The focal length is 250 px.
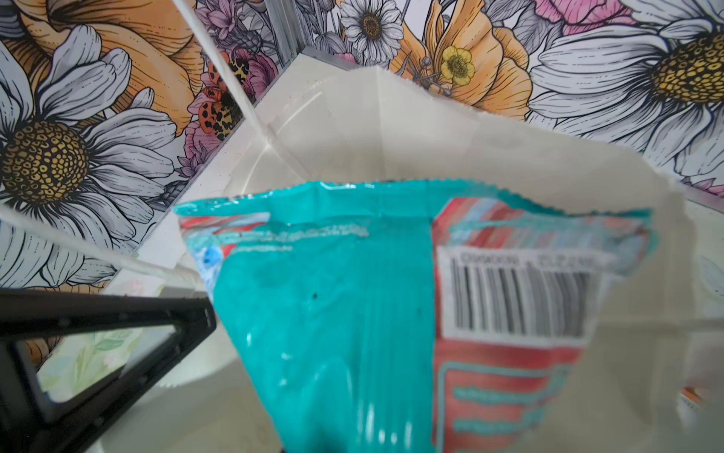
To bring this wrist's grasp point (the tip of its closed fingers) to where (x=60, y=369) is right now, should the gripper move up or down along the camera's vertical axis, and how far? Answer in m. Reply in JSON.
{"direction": "down", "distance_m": 0.124}

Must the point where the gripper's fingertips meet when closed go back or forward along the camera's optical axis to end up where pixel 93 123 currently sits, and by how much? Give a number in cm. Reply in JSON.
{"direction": "forward", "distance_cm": 25.5}

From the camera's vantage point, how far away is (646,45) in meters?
0.291

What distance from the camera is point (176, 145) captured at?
0.457 m

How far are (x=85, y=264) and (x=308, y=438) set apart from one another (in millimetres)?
559

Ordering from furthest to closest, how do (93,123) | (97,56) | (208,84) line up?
(208,84)
(93,123)
(97,56)

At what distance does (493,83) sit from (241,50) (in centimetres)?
46.0

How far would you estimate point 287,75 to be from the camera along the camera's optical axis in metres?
0.517

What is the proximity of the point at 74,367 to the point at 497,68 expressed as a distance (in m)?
0.756

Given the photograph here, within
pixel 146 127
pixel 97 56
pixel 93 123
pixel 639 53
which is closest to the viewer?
pixel 639 53

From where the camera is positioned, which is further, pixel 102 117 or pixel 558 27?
pixel 102 117

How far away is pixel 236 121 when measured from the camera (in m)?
0.543

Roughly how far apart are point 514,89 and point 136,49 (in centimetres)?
56.2

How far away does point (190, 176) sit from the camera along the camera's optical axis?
0.507 m

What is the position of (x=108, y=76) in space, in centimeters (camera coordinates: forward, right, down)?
(34.2, -33.2, -20.7)

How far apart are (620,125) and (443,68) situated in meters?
0.270

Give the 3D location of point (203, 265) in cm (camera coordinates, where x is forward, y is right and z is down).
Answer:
(7.6, -4.5, 0.7)

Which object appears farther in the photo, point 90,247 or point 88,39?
point 90,247

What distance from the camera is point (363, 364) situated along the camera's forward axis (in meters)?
0.060

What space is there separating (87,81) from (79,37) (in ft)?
0.147

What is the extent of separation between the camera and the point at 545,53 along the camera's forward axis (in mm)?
346

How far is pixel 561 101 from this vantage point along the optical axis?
0.381 meters

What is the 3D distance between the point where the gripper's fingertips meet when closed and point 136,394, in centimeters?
8.6

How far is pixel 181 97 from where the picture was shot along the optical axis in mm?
431

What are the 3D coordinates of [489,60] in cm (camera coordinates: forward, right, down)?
(39.1, 20.8, -25.9)

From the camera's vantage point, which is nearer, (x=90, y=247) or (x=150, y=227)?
(x=90, y=247)

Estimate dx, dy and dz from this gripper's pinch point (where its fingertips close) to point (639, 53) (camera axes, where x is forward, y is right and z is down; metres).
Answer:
(0.204, 0.334, -0.256)
